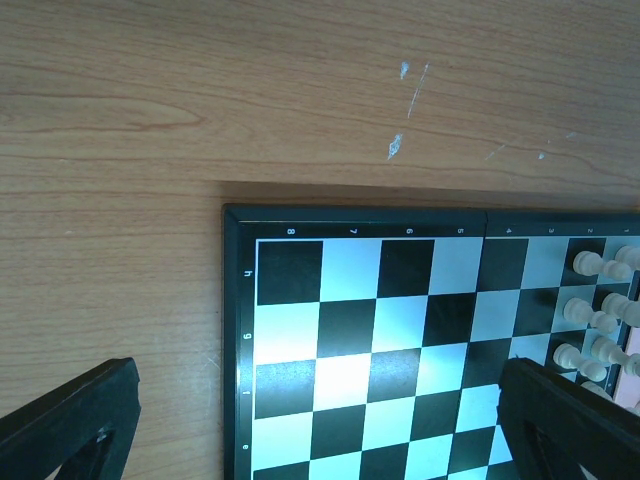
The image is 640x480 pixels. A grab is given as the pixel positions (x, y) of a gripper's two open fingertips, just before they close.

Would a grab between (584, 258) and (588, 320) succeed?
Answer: No

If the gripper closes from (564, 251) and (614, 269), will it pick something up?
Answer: Yes

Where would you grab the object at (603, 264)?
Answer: [[574, 281], [601, 243]]

